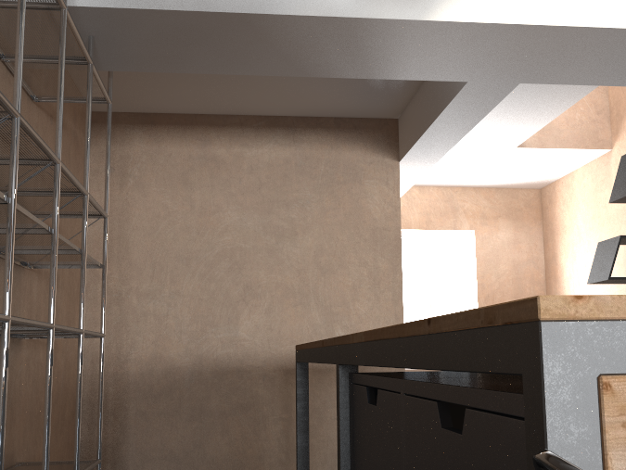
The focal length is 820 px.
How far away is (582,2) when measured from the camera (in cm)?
347

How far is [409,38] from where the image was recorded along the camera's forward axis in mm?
3582

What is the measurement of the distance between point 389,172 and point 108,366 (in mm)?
2329

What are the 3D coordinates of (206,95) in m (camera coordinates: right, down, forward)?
(-0.69, -0.91, 5.38)

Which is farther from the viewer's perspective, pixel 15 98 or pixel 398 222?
pixel 398 222

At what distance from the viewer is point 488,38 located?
3.58 meters

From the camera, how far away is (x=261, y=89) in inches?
208

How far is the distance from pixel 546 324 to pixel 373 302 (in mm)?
4956

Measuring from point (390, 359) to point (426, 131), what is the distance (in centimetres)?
370

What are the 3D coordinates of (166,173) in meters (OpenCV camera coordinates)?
(-1.01, -0.42, 5.72)

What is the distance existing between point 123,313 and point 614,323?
503cm

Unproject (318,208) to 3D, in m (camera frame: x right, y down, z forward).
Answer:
(0.04, -0.19, 5.78)

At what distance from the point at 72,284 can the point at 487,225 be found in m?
4.63

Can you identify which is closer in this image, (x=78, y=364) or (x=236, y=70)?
(x=78, y=364)

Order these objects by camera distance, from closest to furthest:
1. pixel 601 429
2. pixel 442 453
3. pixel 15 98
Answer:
pixel 601 429, pixel 442 453, pixel 15 98

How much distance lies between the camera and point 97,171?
5.67 metres

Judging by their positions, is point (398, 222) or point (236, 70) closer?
point (236, 70)

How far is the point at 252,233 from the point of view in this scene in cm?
571

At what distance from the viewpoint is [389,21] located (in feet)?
11.2

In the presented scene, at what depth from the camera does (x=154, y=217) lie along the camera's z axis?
18.6 feet

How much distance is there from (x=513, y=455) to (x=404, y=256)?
7.41 m

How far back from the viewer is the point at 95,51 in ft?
12.2

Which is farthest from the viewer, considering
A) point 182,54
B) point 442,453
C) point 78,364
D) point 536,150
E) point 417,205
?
point 417,205
